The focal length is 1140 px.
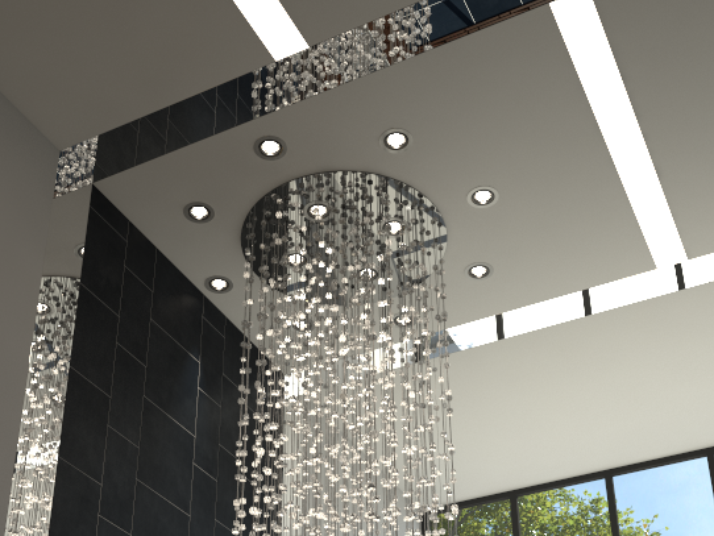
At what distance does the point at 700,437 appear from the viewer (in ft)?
30.8

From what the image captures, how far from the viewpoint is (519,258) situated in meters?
7.53

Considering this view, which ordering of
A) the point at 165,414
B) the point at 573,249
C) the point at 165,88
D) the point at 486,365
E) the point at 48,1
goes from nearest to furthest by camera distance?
the point at 48,1
the point at 165,88
the point at 165,414
the point at 573,249
the point at 486,365

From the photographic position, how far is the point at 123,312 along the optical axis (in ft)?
22.3

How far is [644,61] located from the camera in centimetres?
628

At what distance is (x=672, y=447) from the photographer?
31.2ft

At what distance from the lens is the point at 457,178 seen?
6.94 meters

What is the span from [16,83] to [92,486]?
2183 mm

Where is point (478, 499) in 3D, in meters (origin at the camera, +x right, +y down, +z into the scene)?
(1.12, 2.10, 10.21)

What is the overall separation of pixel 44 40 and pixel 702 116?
355cm

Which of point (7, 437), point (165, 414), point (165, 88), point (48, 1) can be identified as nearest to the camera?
point (7, 437)

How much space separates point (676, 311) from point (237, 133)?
11.0ft

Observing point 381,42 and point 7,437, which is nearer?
point 7,437

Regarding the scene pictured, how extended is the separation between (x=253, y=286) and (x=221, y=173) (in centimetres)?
108

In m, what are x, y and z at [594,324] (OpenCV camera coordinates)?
(1.67, 0.41, 8.12)

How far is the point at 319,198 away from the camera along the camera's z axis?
704cm

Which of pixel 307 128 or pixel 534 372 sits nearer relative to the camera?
pixel 307 128

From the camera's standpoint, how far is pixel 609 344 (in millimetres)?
8307

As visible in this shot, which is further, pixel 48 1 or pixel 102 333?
pixel 102 333

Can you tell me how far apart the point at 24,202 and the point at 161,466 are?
1679 mm

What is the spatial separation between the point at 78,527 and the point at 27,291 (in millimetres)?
1264

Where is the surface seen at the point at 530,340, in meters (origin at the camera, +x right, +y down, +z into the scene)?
(1.25, 0.53, 8.26)

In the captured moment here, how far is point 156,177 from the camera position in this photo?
22.6 feet
